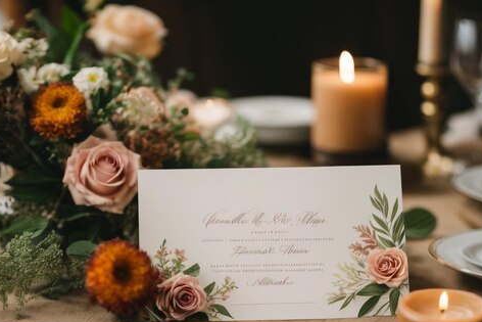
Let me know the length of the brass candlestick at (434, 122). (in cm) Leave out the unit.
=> 12.6
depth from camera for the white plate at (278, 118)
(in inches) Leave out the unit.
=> 54.7
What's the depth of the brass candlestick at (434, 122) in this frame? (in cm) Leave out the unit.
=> 126.6
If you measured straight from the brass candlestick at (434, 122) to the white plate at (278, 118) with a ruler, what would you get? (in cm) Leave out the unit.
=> 21.0
